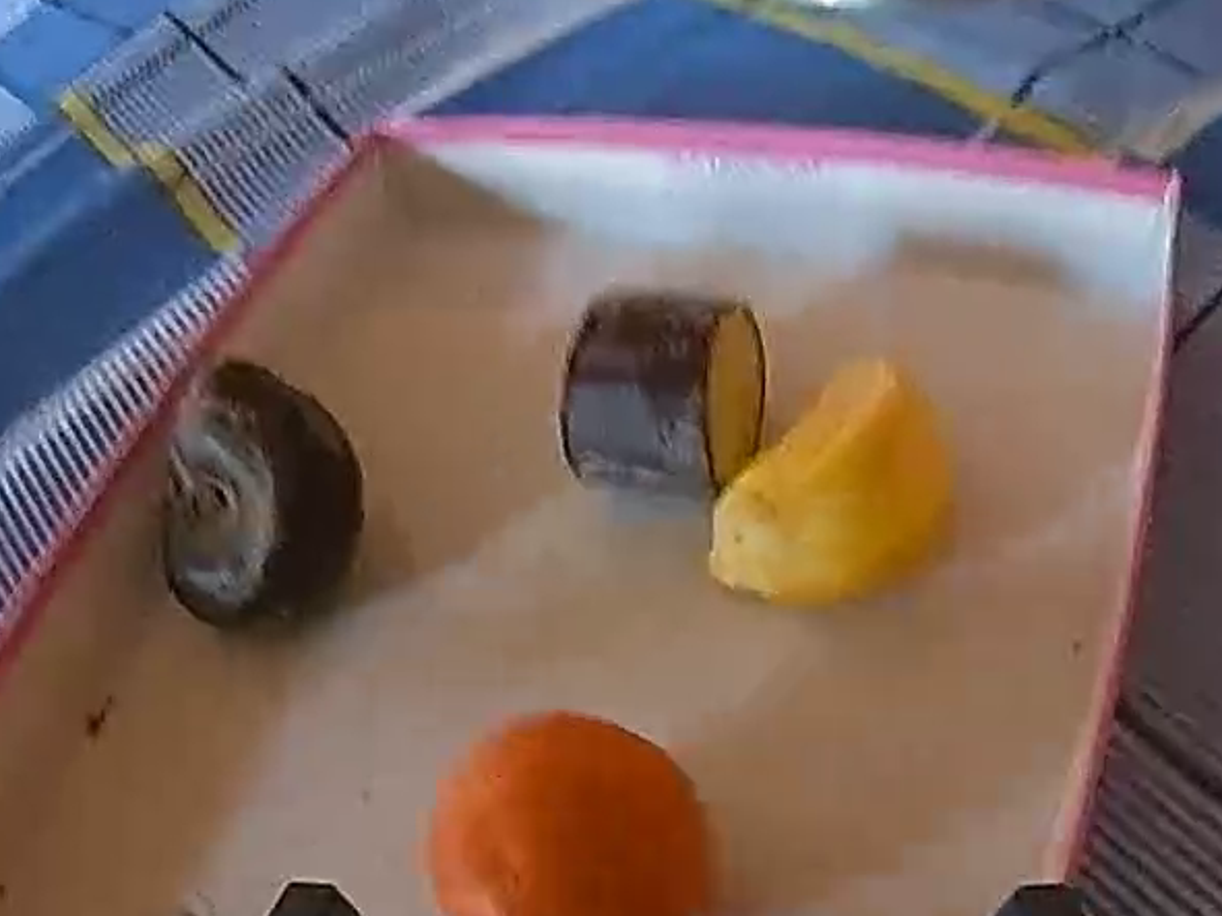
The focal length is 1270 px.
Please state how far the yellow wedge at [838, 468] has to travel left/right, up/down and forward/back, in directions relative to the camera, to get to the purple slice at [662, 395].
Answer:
2.8 cm left; 1.3 cm up; 1.2 cm forward
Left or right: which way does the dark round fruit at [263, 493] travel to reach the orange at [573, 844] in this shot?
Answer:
right
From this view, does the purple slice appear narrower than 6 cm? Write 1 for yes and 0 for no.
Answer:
1
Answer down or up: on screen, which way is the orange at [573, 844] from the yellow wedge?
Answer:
down
